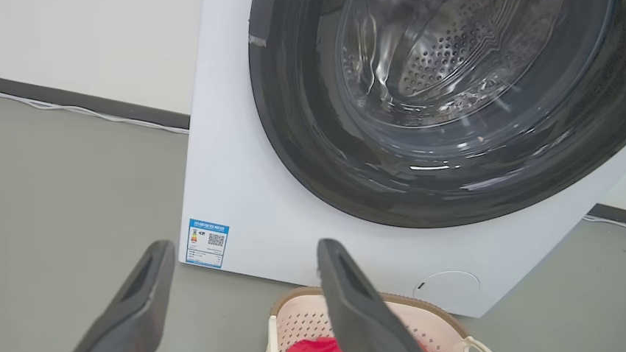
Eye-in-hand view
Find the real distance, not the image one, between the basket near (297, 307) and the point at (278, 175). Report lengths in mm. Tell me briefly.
approx 195 mm
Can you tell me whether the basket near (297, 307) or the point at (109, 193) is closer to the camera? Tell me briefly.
Should be the basket near (297, 307).
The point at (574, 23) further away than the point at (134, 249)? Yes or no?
No
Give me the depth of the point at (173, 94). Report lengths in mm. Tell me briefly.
I'd estimate 1064 mm.
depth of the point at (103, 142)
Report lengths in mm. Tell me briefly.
About 911 mm.
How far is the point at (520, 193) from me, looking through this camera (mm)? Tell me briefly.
550 mm or so.
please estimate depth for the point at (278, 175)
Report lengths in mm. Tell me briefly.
I'd say 535 mm.
